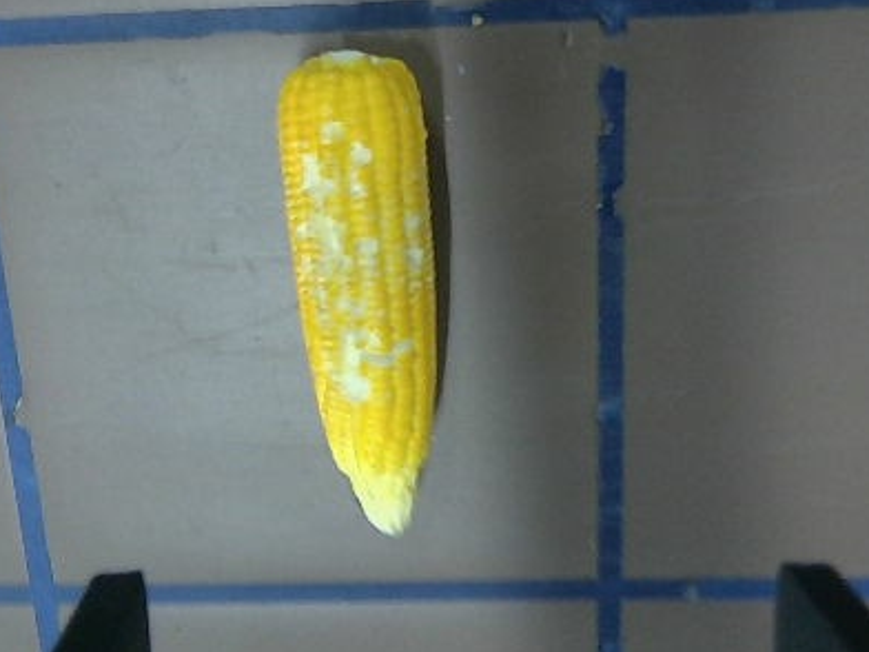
fingertips → the bright yellow corn cob near column 351, row 107 - 7.7 in
